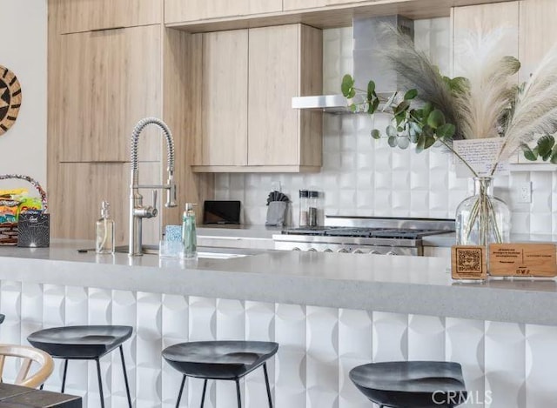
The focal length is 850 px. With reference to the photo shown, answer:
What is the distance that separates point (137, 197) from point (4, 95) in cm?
308

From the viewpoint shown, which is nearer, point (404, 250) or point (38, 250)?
point (38, 250)

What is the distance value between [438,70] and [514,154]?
0.33 metres

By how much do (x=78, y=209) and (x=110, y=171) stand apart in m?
0.38

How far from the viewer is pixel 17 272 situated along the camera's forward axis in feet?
9.99

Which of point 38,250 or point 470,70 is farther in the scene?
point 38,250

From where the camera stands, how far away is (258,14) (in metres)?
5.25

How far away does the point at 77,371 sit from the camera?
318 cm

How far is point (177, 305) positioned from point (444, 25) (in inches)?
118

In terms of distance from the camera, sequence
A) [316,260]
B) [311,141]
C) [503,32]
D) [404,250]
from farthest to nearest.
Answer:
[311,141] → [404,250] → [316,260] → [503,32]

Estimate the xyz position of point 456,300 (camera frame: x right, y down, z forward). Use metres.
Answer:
(0.47, 0.25, 2.22)

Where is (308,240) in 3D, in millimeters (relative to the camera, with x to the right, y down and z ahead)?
(177, 215, 4980)

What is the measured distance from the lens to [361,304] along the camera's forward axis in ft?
7.76

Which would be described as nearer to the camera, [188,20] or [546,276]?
[546,276]

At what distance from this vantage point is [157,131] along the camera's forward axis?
557 centimetres

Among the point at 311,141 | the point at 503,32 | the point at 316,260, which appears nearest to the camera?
the point at 503,32

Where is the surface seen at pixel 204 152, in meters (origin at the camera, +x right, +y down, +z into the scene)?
(-0.50, -0.35, 5.72)

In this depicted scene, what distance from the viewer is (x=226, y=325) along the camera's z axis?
2820 mm

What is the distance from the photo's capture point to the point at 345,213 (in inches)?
219

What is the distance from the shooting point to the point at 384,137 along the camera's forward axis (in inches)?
205

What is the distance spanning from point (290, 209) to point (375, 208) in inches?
24.3

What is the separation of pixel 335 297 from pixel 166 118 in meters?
3.39

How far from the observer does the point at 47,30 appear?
20.0ft
